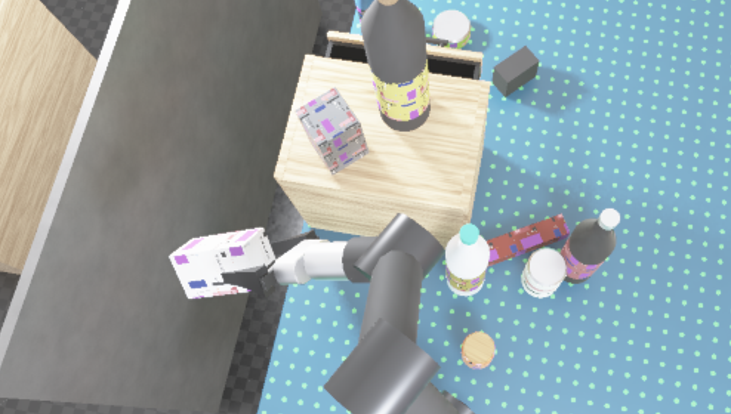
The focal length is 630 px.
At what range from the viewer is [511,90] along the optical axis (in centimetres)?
136.7

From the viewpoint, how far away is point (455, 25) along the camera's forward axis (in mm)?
1413

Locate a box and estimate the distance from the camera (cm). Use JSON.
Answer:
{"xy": [527, 238], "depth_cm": 122.9}

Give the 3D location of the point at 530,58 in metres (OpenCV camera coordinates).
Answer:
(0.348, -0.312, 1.333)

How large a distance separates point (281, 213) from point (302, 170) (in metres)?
1.14

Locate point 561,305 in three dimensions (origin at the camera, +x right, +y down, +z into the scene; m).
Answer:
(0.387, 0.194, 1.211)

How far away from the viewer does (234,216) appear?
1.93 m

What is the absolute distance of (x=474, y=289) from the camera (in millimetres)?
1194

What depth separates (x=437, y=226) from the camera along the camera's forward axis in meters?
1.15

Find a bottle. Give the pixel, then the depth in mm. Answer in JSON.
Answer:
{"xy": [589, 246], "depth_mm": 1029}

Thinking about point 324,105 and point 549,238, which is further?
point 549,238

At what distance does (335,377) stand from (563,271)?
635 millimetres

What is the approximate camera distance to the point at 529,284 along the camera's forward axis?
117.4 cm

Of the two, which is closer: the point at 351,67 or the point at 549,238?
the point at 351,67

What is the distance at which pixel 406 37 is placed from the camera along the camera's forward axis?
862mm

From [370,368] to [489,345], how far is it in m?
0.55

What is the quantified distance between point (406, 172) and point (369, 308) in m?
0.40

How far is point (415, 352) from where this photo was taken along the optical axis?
2.004ft
